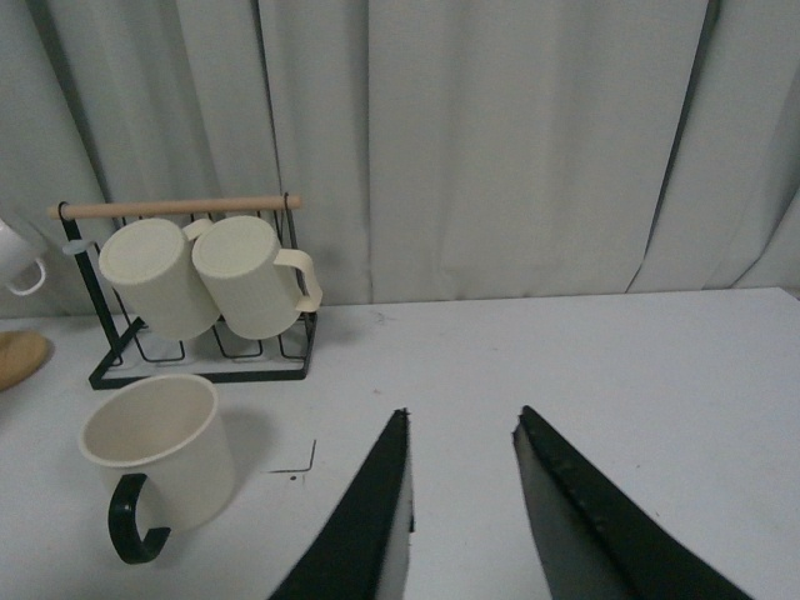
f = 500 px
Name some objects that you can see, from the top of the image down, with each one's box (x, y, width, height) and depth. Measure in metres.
1. gray curtain: [0, 0, 800, 316]; 0.531 m
2. black dish rack: [49, 194, 269, 196]; 0.542 m
3. white mug: [192, 216, 130, 124]; 0.427 m
4. white mug: [99, 219, 121, 121]; 0.429 m
5. white mug: [0, 219, 46, 77]; 0.504 m
6. round wooden board: [0, 331, 49, 60]; 0.568 m
7. white mug: [79, 374, 156, 190]; 0.411 m

